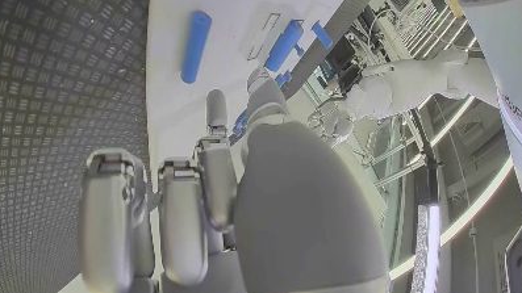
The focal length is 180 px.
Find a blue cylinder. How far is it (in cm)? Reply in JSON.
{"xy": [199, 22], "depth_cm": 10.6}
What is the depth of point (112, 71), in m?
0.10
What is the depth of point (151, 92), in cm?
13.9
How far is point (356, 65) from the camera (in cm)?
161.3
